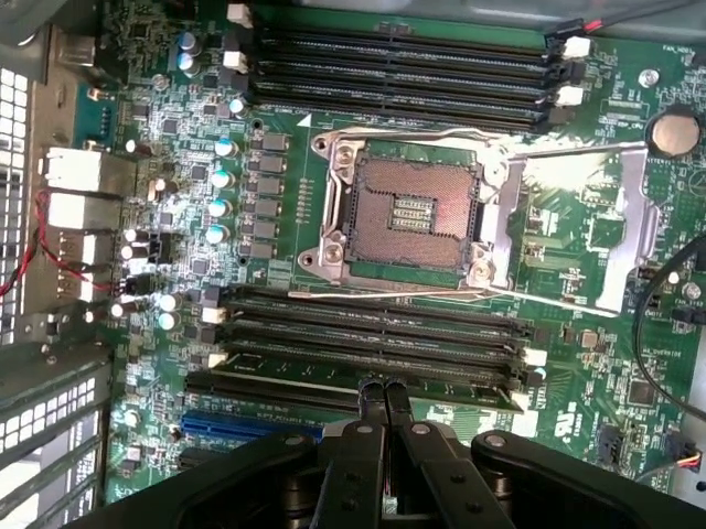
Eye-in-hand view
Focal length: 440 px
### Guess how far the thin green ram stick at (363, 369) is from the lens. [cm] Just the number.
21.0

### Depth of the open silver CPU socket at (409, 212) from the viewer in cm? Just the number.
20.5

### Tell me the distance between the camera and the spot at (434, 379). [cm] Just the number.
20.4

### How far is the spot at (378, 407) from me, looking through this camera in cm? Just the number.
13.2

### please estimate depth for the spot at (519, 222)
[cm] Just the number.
20.3

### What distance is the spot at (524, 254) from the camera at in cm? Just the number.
20.4

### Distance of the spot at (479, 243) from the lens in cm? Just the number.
20.2

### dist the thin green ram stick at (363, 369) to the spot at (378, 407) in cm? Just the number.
7.8

